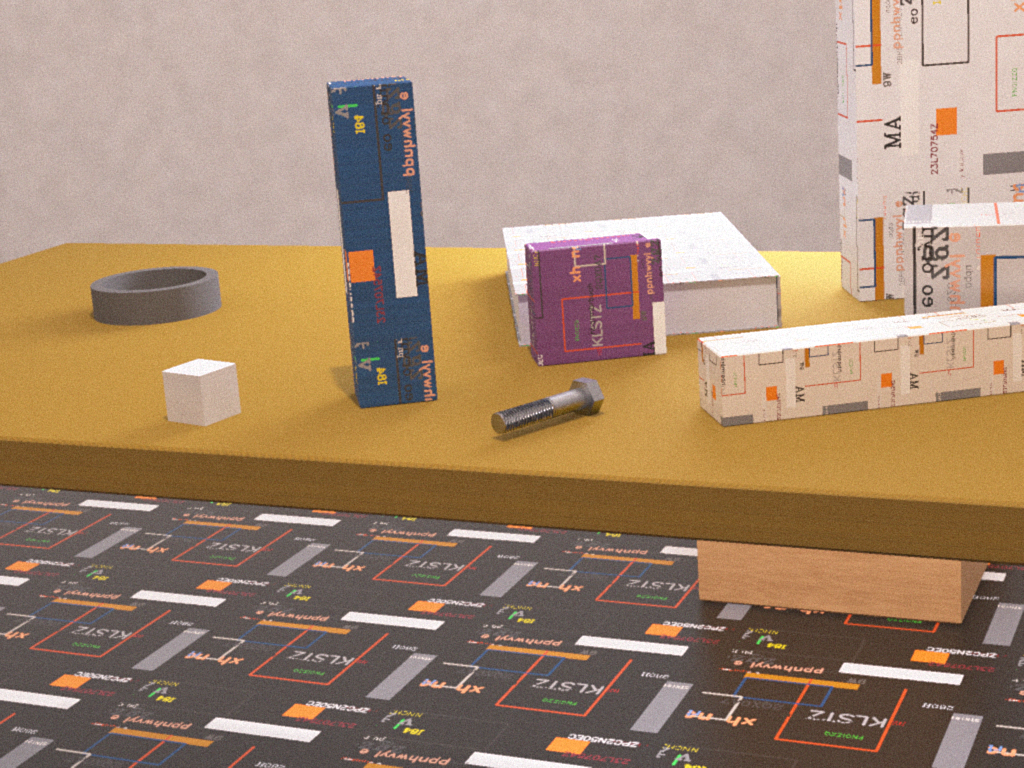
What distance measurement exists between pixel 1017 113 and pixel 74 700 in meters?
1.55

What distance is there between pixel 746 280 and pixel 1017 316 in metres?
0.21

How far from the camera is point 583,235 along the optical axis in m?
1.32

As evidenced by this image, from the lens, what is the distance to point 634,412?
977 millimetres

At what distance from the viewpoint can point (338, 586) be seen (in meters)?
2.64

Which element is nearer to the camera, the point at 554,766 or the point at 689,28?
the point at 554,766

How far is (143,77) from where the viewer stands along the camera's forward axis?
443.1cm

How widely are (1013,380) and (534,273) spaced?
285 mm

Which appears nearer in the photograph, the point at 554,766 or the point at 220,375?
the point at 220,375

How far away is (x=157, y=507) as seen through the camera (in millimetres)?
3058

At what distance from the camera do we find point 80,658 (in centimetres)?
243.9

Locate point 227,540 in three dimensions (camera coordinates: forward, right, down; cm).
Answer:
(286.9, -45.4, 25.0)

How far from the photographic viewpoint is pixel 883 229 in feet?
3.90

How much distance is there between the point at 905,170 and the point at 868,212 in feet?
0.12

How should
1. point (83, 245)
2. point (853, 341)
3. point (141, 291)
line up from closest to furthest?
point (853, 341) → point (141, 291) → point (83, 245)

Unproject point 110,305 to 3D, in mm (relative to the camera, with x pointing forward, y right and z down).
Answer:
(1283, -286, -56)

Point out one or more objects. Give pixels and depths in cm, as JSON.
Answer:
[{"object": "cube", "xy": [201, 392], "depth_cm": 100.3}]

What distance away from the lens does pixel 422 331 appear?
1017 millimetres
